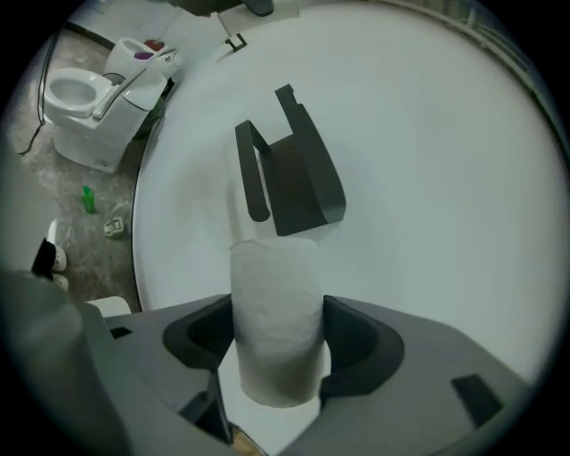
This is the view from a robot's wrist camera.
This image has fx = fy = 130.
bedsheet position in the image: not visible
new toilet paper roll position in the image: [277, 321]
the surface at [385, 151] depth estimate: 14.8 centimeters
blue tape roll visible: no
